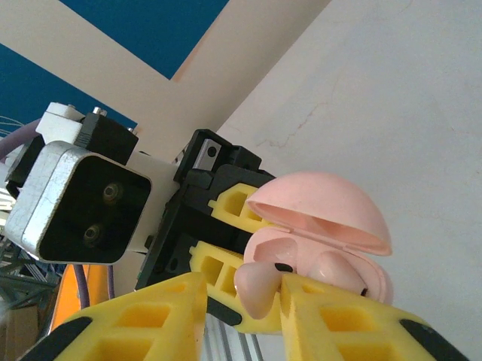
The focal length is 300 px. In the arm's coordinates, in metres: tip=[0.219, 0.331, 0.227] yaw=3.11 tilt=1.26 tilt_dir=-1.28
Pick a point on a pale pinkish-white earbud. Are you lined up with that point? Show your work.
Pale pinkish-white earbud: at (257, 278)
Going straight down, the gripper lands at: (446, 355)
Gap right in the picture ≈ 0.010 m (measured parallel to the ground, though from here the point appears left of the landing spot)
Gap up in the picture ≈ -0.002 m
Picture right, in the arm's axes = (cos(yaw), sin(yaw)) = (cos(3.11), sin(3.11)) = (-1.000, 0.032)
Picture up, in the arm's axes = (-sin(yaw), cos(yaw)) = (-0.032, -1.000)
Move = gap right * picture right + gap up * picture up = 0.010 * (-1.000, 0.032) + (-0.002) * (-0.032, -1.000) = (-0.010, 0.002) m
New position = tip + move = (0.219, 0.331) + (-0.010, 0.002) = (0.209, 0.333) m
Length of the move = sqrt((-0.010)^2 + 0.002^2) = 0.010 m
Lined up (within 0.02 m)? 0.010 < 0.02, so yes
